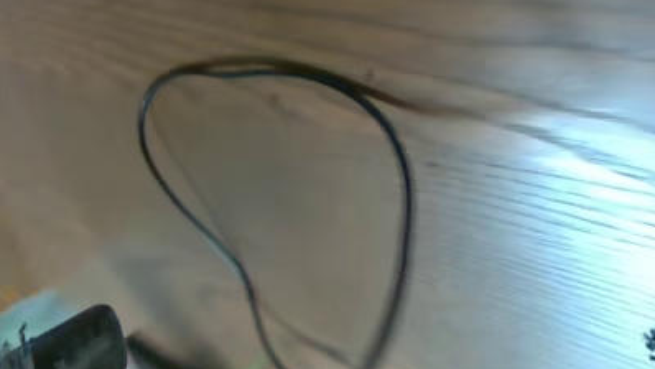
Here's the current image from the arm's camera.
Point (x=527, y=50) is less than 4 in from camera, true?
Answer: No
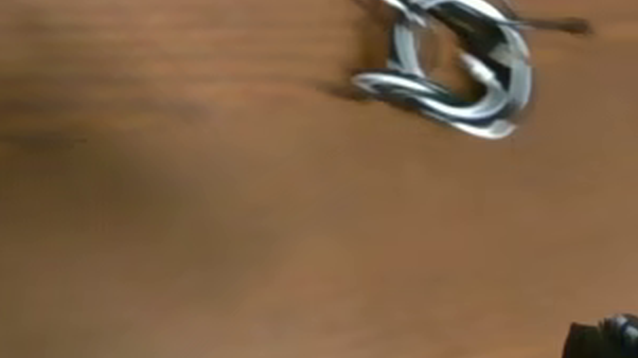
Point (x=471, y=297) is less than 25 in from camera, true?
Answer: Yes
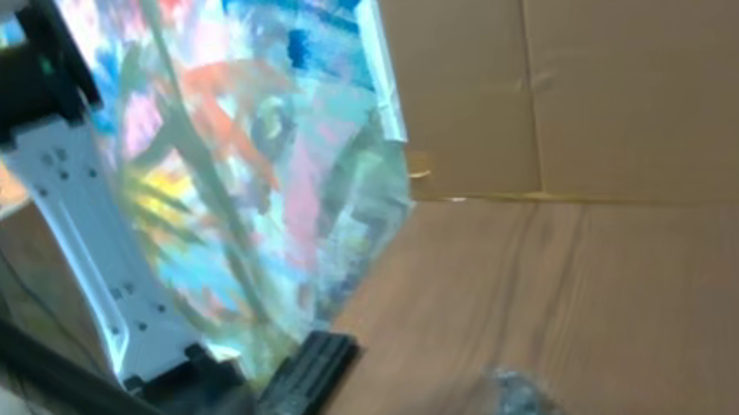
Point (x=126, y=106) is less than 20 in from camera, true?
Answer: No
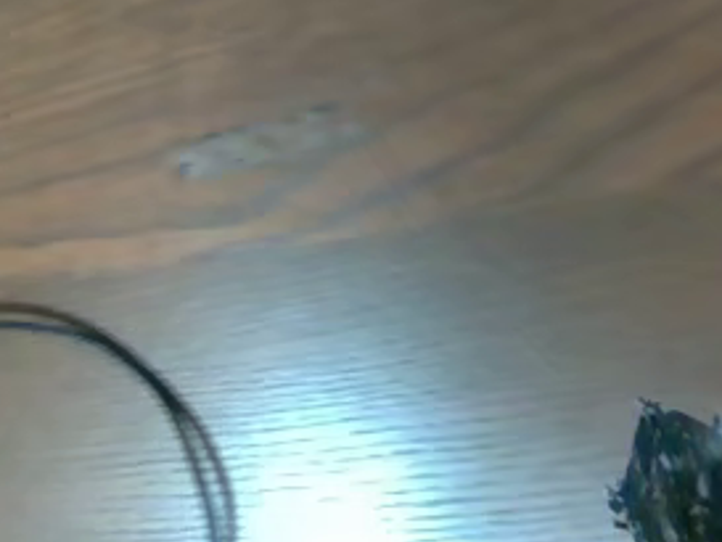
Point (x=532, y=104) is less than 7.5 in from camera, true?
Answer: No
